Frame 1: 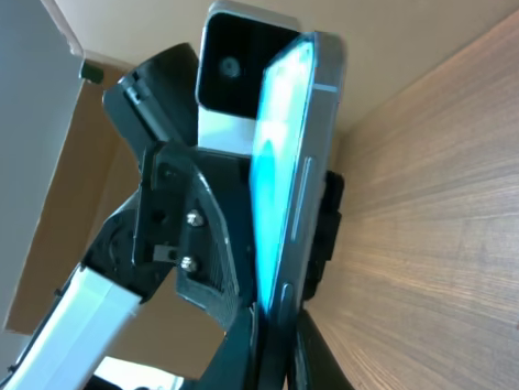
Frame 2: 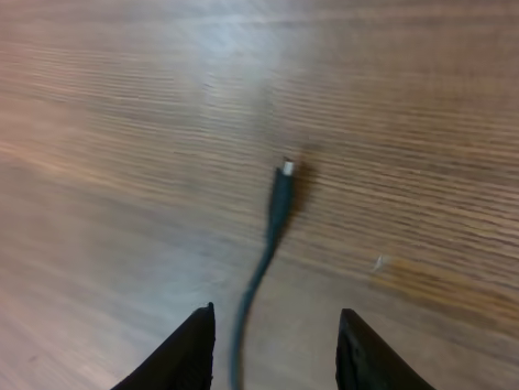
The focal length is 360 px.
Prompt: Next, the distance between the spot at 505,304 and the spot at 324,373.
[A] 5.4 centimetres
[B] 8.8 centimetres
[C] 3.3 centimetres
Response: [B] 8.8 centimetres

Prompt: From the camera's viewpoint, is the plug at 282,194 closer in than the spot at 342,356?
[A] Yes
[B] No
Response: [B] No

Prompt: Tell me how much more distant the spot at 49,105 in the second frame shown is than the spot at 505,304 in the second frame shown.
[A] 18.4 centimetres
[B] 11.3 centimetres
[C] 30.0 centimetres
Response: [B] 11.3 centimetres

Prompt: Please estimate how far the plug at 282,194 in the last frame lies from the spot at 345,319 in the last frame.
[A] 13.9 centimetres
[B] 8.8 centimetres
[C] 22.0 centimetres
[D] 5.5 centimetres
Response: [B] 8.8 centimetres

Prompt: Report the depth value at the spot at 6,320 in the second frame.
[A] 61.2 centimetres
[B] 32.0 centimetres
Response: [B] 32.0 centimetres

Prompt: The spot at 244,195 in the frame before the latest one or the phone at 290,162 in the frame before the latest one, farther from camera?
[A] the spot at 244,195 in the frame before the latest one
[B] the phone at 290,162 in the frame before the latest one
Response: [A] the spot at 244,195 in the frame before the latest one

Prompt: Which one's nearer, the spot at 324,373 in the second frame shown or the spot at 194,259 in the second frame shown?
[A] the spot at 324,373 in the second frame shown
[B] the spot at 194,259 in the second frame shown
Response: [A] the spot at 324,373 in the second frame shown

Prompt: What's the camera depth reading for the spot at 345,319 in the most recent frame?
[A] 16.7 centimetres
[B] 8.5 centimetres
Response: [B] 8.5 centimetres

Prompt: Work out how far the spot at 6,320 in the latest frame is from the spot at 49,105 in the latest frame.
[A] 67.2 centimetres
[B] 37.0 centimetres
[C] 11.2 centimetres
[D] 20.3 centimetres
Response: [D] 20.3 centimetres

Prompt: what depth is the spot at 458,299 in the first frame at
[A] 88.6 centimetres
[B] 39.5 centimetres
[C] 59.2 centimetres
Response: [B] 39.5 centimetres

